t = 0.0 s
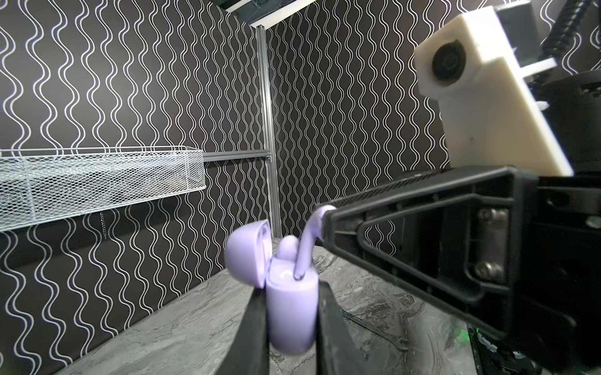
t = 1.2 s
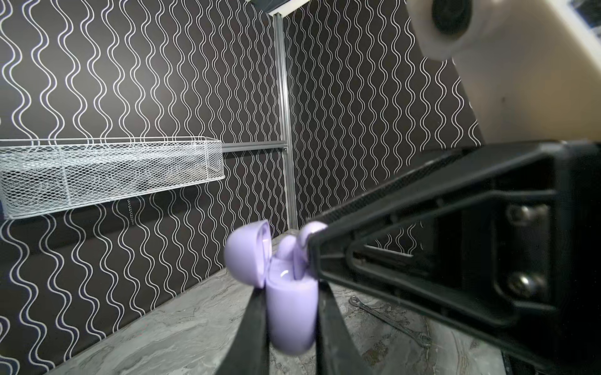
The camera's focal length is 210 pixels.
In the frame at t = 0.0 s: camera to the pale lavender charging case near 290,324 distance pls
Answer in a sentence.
Along the camera's viewing axis, the pale lavender charging case near 290,324 is 0.072m out.
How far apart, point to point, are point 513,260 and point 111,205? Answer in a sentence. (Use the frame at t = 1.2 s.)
distance from point 513,260 to point 111,205 is roughly 0.702m
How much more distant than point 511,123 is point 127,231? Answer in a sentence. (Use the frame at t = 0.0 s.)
How much farther point 127,231 is than point 511,123 from the camera: 0.470m.
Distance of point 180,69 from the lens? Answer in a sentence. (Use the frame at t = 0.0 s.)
Measured from the camera, point 180,69 is 0.700m away.
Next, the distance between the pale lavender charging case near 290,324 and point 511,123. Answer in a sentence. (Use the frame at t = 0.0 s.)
Going straight from the pale lavender charging case near 290,324 to point 511,123 covers 0.129m.
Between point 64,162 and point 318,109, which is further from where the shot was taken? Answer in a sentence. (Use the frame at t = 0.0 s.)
Measured from the camera, the farther of point 318,109 and point 64,162 is point 318,109.
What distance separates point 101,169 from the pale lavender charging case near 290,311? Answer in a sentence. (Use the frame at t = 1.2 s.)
Going straight from point 101,169 to the pale lavender charging case near 290,311 covers 0.526m.
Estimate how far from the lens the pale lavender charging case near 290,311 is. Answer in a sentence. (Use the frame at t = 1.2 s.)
The camera depth at the pale lavender charging case near 290,311 is 0.072m.
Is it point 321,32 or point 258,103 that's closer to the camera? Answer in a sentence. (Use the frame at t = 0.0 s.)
From the camera's viewpoint, the closer of point 321,32 and point 258,103 is point 321,32.
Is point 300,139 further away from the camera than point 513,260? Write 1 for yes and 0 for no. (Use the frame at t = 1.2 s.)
1
